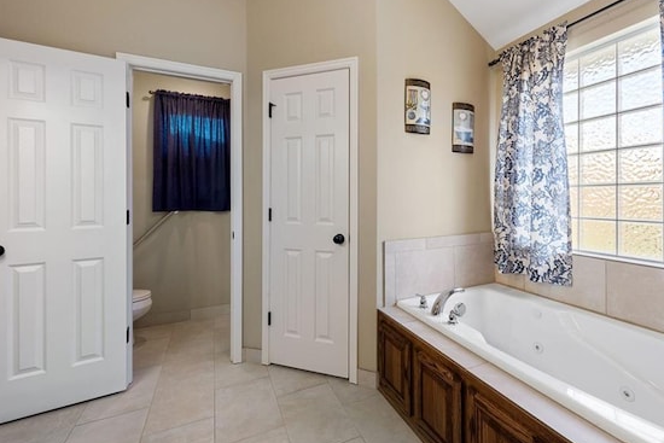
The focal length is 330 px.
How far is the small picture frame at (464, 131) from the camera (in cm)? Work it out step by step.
Edge pixels: (463, 102), (462, 153)
Actual size ≈ 37.7 cm
Size in the image = √((463 − 462)² + (153 − 102)²) = 51 px
Distance = focal length × actual size ÷ size in the image = 330 × 37.7 ÷ 51 = 243.9 cm
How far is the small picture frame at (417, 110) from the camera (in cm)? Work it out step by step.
Edge pixels: (417, 78), (417, 134)
Actual size ≈ 37.2 cm
Size in the image = 134 − 78 = 56 px
Distance = focal length × actual size ÷ size in the image = 330 × 37.2 ÷ 56 = 219.2 cm
